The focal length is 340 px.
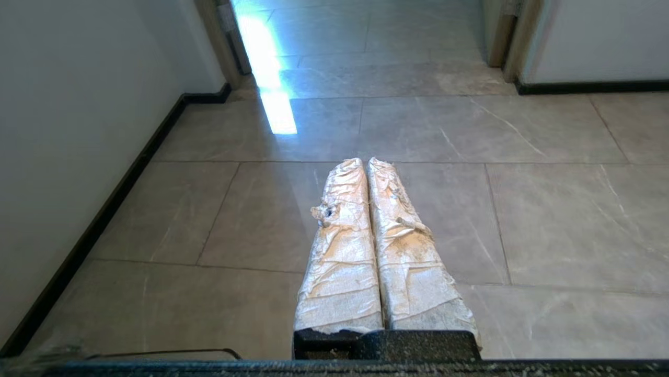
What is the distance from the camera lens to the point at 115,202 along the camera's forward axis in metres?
1.105

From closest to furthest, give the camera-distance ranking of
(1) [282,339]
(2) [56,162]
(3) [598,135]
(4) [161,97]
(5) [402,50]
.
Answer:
(1) [282,339] → (2) [56,162] → (3) [598,135] → (4) [161,97] → (5) [402,50]

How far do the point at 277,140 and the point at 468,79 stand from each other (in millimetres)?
803

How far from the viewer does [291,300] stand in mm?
832

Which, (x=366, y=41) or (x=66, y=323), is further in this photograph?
(x=366, y=41)

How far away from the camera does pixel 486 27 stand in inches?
60.03

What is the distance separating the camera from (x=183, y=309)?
0.845 metres

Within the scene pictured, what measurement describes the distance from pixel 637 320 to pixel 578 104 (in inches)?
30.69

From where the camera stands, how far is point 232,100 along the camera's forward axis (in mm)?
1455

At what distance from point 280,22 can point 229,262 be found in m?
1.566

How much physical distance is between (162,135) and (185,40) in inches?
14.76

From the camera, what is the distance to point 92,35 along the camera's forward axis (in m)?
1.010

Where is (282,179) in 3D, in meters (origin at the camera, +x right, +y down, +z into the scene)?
(-0.169, -0.029, 1.106)

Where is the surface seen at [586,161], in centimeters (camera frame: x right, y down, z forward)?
(76.6, -8.0, 101.0)

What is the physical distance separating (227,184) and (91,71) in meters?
0.518

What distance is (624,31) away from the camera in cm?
106.0

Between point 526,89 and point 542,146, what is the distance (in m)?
0.295

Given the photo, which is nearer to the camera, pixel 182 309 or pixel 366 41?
pixel 182 309

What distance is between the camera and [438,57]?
1.499m

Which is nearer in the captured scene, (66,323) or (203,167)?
(66,323)

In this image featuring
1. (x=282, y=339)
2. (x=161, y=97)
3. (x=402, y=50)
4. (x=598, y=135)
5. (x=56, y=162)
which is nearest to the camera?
(x=282, y=339)

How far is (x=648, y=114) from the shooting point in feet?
3.654

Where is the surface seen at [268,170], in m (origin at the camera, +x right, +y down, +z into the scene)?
(-0.222, -0.058, 1.142)
